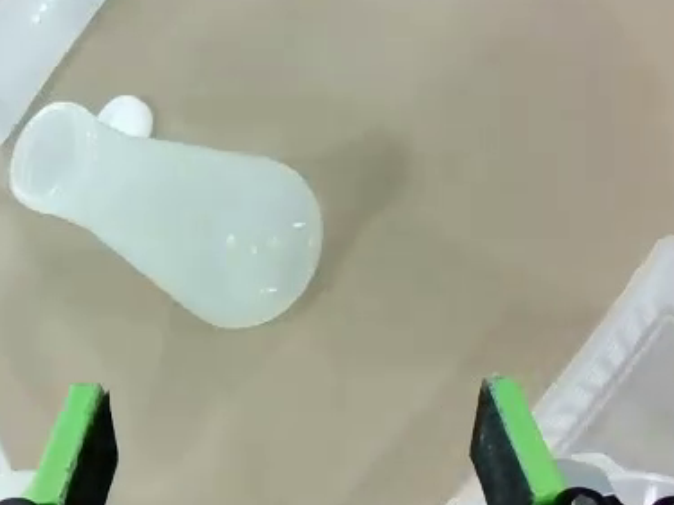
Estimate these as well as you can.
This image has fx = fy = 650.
From the camera's viewpoint, the closer of pixel [128, 315] and pixel [498, 351] is pixel [498, 351].
Along the optical axis, pixel [24, 367] is offset behind pixel [234, 374] by 8.3 centimetres.
Of pixel [301, 306] and pixel [187, 263], the one with the larger depth is pixel [301, 306].
